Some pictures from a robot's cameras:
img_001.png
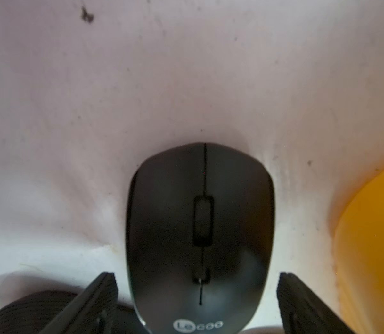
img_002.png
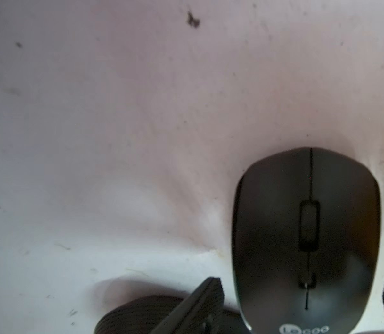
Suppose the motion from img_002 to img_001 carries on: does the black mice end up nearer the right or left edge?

Left

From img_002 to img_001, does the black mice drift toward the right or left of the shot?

Left

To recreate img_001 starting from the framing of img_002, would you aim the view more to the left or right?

Right

